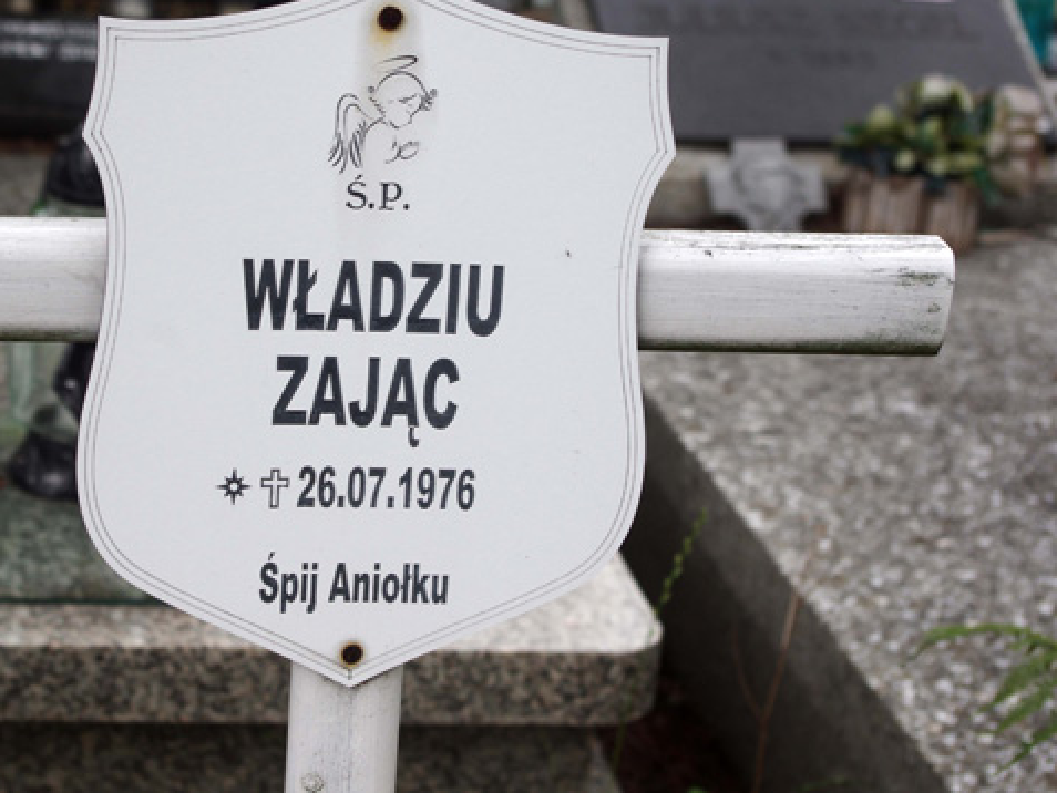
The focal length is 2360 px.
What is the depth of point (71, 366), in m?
2.224
